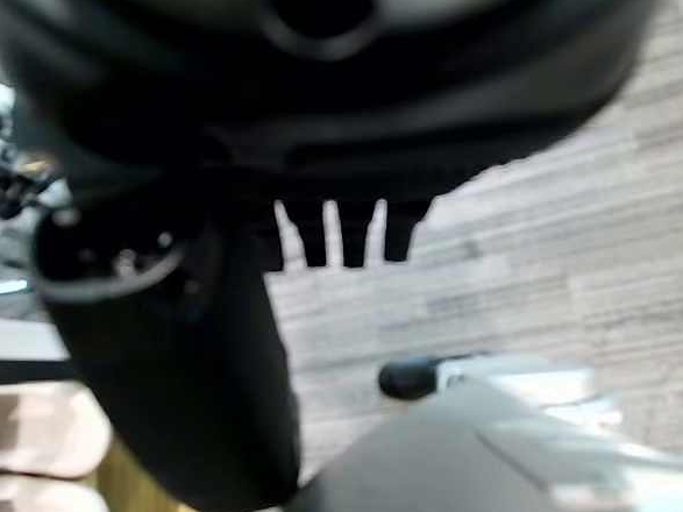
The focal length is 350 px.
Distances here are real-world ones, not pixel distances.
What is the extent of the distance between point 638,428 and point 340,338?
43.6cm

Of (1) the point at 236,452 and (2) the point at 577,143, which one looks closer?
(1) the point at 236,452

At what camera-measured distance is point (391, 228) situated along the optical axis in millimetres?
126

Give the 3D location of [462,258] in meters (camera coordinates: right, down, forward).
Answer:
(0.197, 0.005, 0.564)

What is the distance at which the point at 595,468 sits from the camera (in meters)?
0.087

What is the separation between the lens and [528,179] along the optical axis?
1.839ft

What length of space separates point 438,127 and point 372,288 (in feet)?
1.822

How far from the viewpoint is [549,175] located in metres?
0.553

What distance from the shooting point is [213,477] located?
0.223 feet

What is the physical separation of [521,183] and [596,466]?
21.77 inches

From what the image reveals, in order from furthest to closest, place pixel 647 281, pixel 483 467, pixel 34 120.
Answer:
pixel 647 281, pixel 483 467, pixel 34 120

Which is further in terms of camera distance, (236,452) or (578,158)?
(578,158)

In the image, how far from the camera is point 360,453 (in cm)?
10.3

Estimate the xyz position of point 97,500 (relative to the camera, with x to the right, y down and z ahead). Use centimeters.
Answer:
(-24.2, 24.3, 34.2)

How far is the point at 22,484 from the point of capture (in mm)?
362

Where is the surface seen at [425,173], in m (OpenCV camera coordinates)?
(0.015, -0.015, 0.063)

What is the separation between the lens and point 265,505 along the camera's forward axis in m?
0.077

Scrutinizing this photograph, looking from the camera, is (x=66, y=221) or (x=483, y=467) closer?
(x=66, y=221)

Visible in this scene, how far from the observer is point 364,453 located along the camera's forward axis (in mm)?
102

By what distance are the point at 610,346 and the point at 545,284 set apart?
11.7 cm

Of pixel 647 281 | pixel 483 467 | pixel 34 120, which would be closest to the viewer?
pixel 34 120
